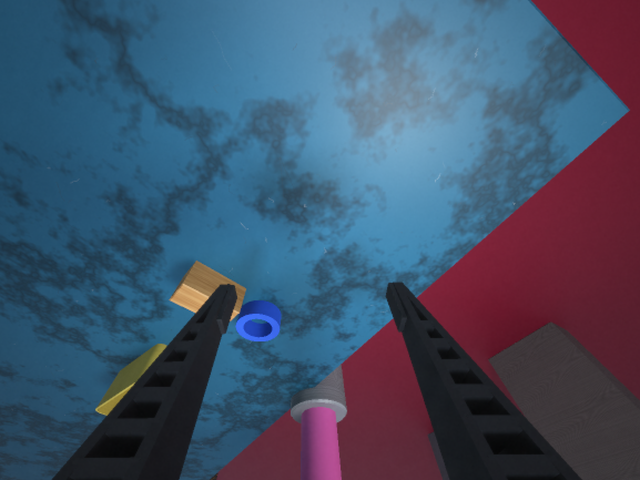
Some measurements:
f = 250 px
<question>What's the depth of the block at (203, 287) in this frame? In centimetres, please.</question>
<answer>22.6 cm</answer>
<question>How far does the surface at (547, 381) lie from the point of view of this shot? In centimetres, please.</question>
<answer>139.2 cm</answer>
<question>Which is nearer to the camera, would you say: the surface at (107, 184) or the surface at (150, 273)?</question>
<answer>The surface at (107, 184)</answer>
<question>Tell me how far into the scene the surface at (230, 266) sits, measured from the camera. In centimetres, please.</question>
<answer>24.8 cm</answer>
